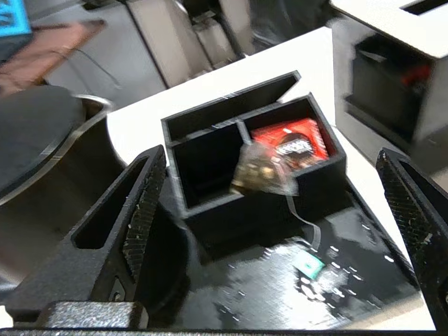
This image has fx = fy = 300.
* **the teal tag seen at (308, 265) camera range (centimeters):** 27
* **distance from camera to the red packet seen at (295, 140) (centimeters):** 31
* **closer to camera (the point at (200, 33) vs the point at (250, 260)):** point at (250, 260)
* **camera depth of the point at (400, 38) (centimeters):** 22
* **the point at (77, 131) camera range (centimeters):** 19
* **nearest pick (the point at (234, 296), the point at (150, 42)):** point at (234, 296)
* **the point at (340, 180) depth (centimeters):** 29
